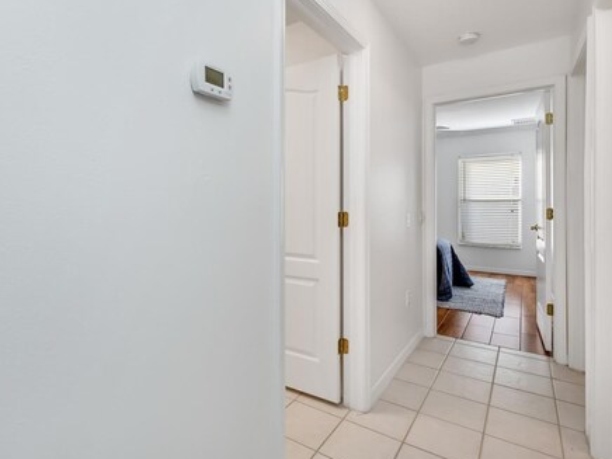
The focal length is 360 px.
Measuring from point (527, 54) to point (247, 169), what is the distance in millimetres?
2829

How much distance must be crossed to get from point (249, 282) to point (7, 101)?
87 centimetres

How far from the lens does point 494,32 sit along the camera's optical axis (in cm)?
274

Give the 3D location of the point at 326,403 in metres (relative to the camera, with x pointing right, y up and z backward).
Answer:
(0.10, -1.06, -2.33)

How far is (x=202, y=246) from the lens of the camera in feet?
3.44

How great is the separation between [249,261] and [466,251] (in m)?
6.21

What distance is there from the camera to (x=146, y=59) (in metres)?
0.84

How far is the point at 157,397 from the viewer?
0.94 meters

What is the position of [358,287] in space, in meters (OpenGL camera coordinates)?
(0.29, -0.33, -2.22)

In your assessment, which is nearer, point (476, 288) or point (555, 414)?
point (555, 414)

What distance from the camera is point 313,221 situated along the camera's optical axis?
7.53 ft

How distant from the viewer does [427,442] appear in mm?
2031

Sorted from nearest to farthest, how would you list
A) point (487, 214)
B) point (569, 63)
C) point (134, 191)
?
point (134, 191) → point (569, 63) → point (487, 214)

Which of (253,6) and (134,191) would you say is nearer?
(134,191)

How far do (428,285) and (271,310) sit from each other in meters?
2.42

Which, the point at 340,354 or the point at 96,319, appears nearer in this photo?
the point at 96,319

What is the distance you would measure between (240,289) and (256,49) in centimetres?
84

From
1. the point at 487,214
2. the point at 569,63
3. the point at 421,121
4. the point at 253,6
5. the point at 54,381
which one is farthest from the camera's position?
the point at 487,214

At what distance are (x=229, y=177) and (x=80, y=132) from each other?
0.49 m

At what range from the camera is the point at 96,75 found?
0.72 metres

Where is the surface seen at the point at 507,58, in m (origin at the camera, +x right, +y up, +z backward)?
(1.58, 1.39, -3.04)

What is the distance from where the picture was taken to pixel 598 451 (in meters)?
1.98

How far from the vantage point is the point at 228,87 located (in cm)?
107
